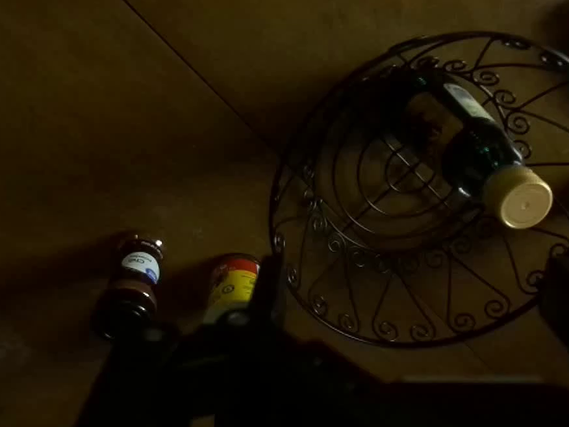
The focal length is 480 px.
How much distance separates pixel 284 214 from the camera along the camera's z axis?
51.1 centimetres

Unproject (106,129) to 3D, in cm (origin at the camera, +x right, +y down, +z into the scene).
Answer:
(-16.2, -7.7, 45.2)

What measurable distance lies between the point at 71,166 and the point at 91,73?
93mm

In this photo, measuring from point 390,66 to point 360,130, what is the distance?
67 mm

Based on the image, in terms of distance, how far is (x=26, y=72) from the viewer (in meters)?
0.424

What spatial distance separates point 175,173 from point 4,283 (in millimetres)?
222

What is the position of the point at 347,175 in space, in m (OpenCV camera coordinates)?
(0.066, -0.039, 0.490)

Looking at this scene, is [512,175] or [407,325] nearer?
[512,175]

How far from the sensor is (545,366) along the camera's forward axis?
26.47 inches

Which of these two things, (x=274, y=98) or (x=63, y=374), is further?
(x=63, y=374)

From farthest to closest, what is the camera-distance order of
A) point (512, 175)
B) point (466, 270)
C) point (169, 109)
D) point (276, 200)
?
point (466, 270) > point (169, 109) > point (276, 200) > point (512, 175)

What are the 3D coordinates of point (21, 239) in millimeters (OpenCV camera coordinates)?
(-262, 26, 499)

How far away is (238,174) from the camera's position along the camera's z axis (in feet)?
1.590

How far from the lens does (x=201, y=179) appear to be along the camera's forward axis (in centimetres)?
48.4

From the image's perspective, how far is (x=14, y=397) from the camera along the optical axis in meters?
0.604

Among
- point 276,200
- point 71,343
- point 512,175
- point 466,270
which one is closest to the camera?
point 512,175

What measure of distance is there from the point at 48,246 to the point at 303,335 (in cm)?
30.6

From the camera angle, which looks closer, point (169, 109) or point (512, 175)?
point (512, 175)

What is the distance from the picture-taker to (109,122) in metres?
0.449

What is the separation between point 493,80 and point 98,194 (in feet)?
1.293

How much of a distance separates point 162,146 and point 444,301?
33.4 centimetres

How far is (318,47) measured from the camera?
0.431m

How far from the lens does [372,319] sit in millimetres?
489
